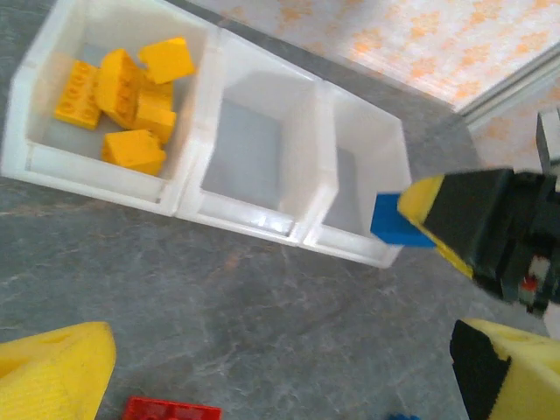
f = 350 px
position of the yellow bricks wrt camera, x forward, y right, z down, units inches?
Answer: (11.8, -5.3, -3.9)
